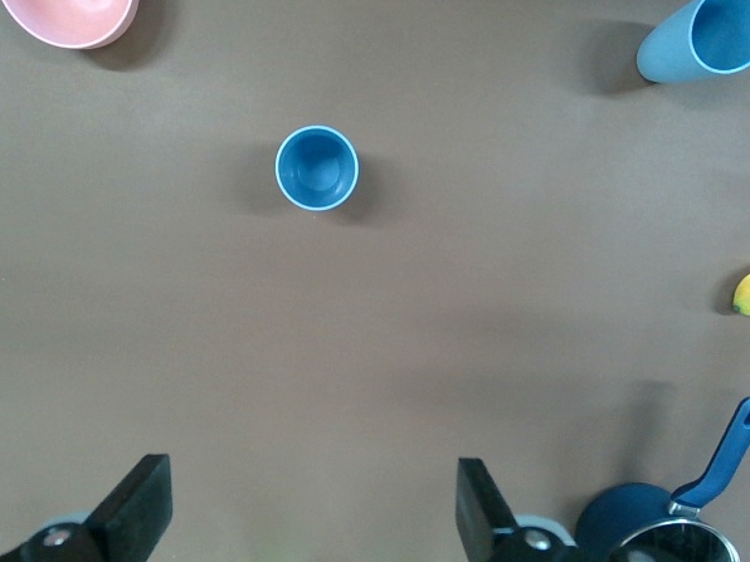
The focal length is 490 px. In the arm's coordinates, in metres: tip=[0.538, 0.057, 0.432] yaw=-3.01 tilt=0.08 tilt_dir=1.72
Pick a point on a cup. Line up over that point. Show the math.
Cup: at (317, 159)
Going straight down, the gripper lands at: (337, 271)
Error right in the picture ≈ -0.021 m
Error up in the picture ≈ 0.132 m
Picture right, in the arm's axes = (cos(yaw), sin(yaw)) = (cos(-3.01), sin(-3.01)) = (-0.991, -0.131)
Picture up, in the arm's axes = (-sin(yaw), cos(yaw)) = (0.131, -0.991)
Move = error right * picture right + error up * picture up = -0.021 * (-0.991, -0.131) + 0.132 * (0.131, -0.991) = (0.038, -0.128) m
New position = tip + move = (0.538, 0.057) + (0.038, -0.128) = (0.576, -0.071) m
Length of the move = sqrt(0.038^2 + (-0.128)^2) = 0.134 m
Already lined up (within 0.02 m)? 0.134 >= 0.02, so no
